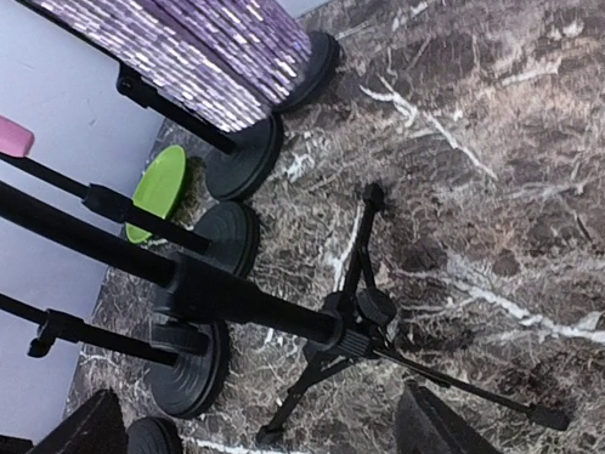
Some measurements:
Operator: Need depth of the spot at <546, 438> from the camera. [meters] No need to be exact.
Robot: 0.16 m
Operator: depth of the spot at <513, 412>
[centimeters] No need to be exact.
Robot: 18 cm
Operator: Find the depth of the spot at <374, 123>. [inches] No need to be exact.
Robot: 13 in
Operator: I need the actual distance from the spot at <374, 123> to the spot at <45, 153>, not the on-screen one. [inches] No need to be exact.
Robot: 22 in
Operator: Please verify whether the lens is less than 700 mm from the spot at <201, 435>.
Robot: Yes
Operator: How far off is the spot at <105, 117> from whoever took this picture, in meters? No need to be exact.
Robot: 0.68 m
